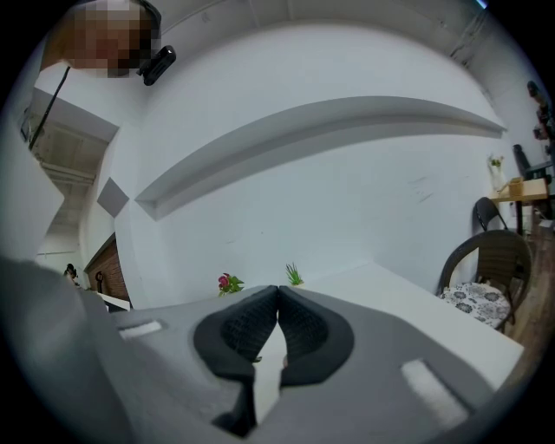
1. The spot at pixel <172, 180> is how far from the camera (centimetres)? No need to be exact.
Approx. 64 centimetres.
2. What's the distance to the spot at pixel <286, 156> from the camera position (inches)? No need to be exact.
Approx. 24 inches.
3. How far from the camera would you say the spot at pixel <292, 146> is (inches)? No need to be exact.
Approx. 24 inches.
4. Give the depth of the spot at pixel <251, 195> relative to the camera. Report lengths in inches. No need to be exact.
Approx. 25 inches.
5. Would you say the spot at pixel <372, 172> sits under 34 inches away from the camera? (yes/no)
Yes.
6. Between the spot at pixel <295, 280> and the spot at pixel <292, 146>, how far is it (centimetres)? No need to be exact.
Approx. 62 centimetres.
